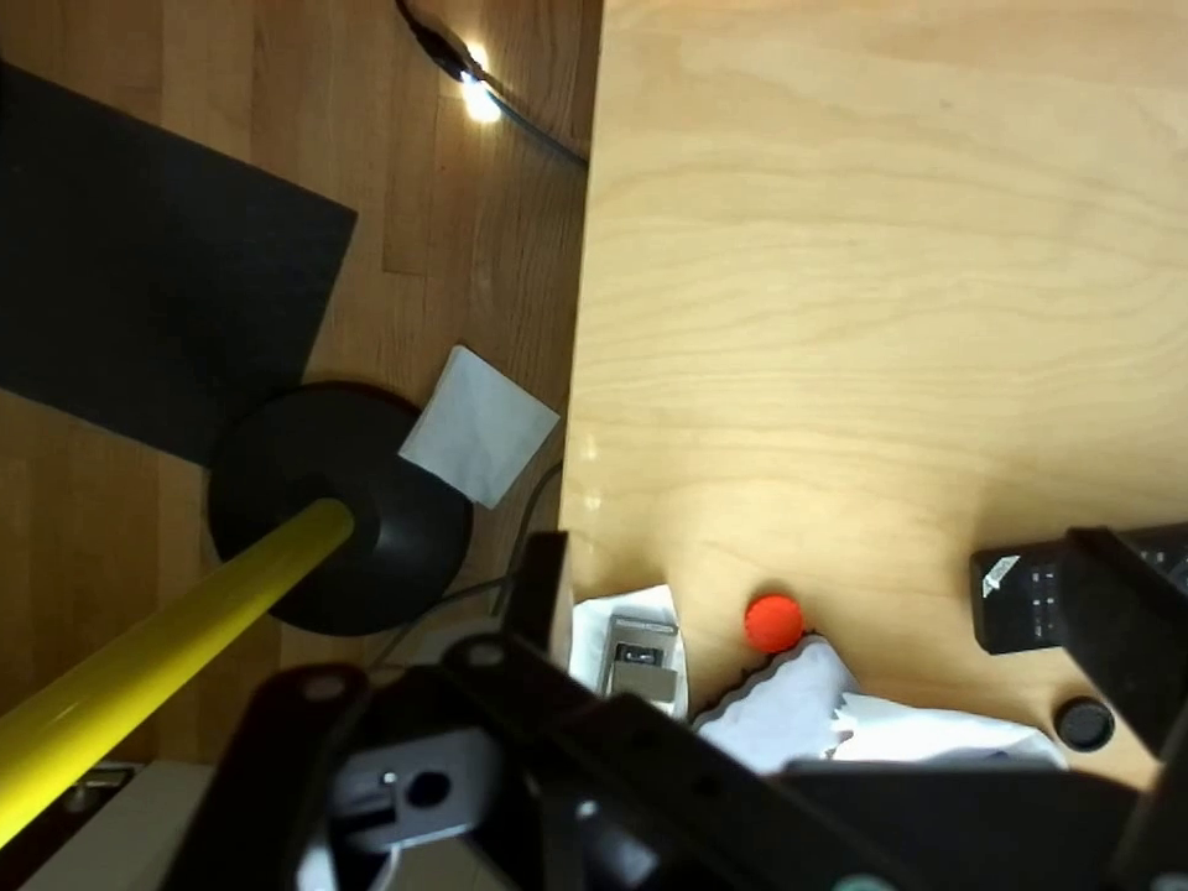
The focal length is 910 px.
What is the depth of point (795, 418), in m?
0.475
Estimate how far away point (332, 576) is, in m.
1.206
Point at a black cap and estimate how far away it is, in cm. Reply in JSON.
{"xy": [1085, 724], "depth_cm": 50.3}
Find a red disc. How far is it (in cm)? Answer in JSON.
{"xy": [774, 621], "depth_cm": 48.8}
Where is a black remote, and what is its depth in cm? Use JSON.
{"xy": [1015, 600], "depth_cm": 46.7}
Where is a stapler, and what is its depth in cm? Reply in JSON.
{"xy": [639, 657], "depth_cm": 48.0}
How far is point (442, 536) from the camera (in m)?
1.208
